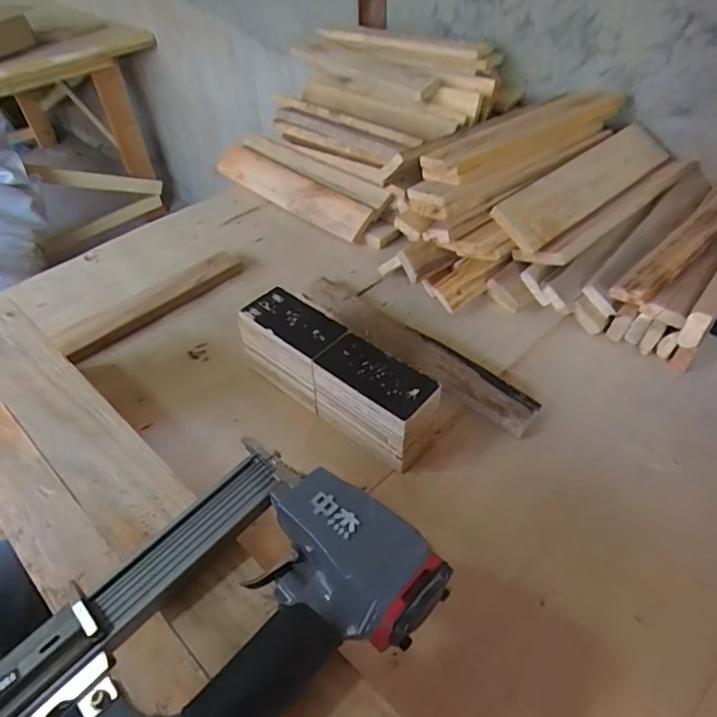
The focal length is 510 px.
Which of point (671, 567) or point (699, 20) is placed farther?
point (699, 20)

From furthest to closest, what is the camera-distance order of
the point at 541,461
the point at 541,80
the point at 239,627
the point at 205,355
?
the point at 541,80 → the point at 205,355 → the point at 541,461 → the point at 239,627

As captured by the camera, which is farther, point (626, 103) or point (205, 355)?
point (626, 103)

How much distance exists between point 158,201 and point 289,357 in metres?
2.046

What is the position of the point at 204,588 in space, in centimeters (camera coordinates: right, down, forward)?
(-9.8, 14.6, 32.6)

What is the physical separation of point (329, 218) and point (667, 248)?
1.629 ft

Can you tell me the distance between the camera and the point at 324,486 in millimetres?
320

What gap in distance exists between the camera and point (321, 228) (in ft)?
2.715

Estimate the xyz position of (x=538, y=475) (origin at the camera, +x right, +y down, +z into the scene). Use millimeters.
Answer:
(180, 118, 514)

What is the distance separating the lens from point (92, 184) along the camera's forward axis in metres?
1.832

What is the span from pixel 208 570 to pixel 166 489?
2.96 inches

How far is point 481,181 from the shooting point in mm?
697

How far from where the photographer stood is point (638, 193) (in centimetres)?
73.8

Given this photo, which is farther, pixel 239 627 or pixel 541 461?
pixel 541 461

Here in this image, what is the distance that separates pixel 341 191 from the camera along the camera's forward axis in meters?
0.910

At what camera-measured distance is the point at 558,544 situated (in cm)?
46.4

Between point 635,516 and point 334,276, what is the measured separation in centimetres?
49.2

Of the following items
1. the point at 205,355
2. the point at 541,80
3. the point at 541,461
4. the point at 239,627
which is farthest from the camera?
the point at 541,80

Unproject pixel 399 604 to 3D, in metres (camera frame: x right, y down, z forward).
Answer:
(0.022, 0.133, 0.276)

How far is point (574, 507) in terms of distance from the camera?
492 millimetres

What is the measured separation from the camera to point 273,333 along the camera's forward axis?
1.773 ft

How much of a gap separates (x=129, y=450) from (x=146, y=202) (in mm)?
2083

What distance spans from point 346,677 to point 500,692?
16.5 cm
